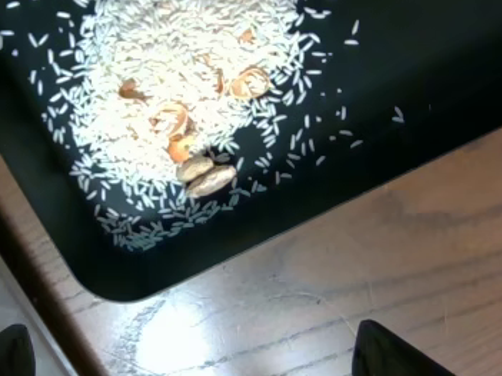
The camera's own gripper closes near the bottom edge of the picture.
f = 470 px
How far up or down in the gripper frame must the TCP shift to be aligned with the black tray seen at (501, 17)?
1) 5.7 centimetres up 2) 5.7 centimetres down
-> 1)
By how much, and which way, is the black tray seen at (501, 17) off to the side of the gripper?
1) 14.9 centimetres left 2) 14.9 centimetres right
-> 2)
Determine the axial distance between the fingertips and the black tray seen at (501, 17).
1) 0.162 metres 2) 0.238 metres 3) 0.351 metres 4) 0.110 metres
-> 1)
